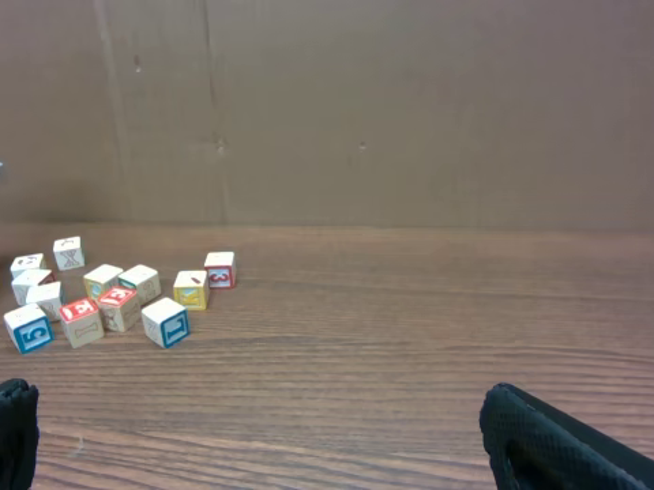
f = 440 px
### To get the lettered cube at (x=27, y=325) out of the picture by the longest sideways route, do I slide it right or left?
Right

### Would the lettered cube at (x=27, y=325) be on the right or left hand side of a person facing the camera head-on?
Right

